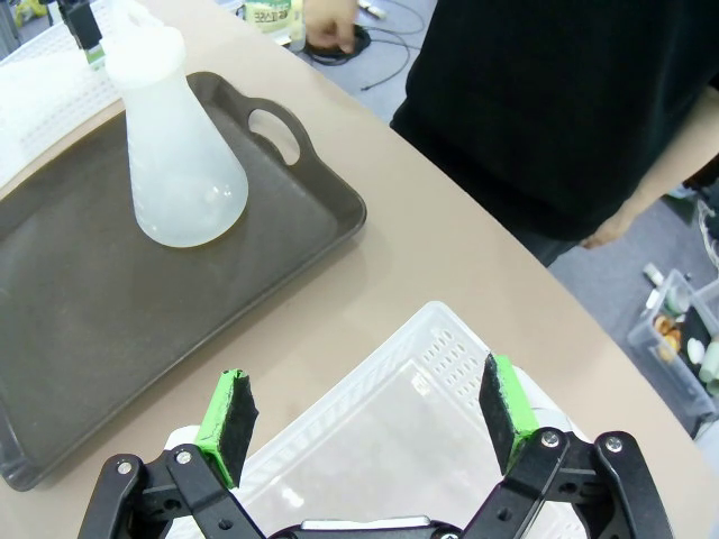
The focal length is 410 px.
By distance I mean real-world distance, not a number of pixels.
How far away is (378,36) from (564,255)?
4.725 feet

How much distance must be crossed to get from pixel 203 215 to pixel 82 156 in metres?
0.200

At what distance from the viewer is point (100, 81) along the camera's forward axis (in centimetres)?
42.9

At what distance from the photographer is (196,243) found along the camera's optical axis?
321mm

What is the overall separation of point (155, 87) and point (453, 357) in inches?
10.05

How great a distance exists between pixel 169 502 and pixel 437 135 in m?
0.488

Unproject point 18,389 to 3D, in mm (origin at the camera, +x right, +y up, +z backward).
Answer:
(-301, -96, -257)

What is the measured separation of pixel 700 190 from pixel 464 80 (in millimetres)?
2020

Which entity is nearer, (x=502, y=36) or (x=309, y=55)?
(x=502, y=36)

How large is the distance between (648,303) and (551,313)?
1286 millimetres

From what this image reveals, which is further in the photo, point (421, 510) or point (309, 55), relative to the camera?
point (309, 55)

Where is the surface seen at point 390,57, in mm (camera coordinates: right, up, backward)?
(144, 1077, -1767)

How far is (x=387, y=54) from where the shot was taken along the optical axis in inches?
69.95

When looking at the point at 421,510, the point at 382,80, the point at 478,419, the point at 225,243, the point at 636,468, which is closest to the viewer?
the point at 636,468

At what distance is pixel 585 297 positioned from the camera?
1.269 m

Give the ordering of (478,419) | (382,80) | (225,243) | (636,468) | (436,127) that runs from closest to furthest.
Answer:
(636,468) < (478,419) < (225,243) < (436,127) < (382,80)

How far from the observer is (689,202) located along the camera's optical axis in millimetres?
1559

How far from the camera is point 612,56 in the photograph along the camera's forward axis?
279mm

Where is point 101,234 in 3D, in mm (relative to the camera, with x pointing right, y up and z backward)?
(-243, 43, -328)

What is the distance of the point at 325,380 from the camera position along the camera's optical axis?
11.67 inches

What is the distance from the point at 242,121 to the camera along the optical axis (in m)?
0.391

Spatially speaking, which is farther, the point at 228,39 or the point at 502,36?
the point at 228,39

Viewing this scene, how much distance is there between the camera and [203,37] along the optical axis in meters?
0.479
